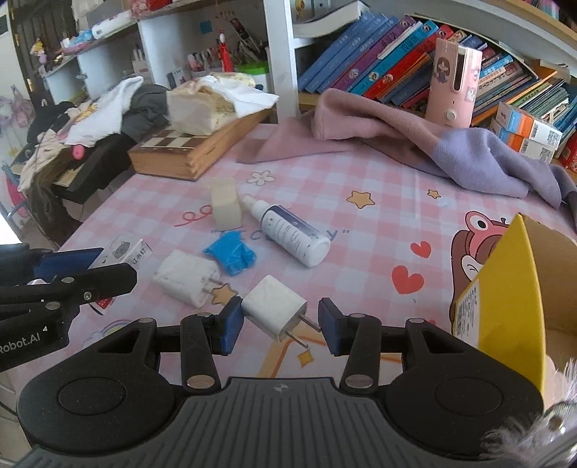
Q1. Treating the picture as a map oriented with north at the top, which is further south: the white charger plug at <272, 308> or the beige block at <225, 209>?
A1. the white charger plug

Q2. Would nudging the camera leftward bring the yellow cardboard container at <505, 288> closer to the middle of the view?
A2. no

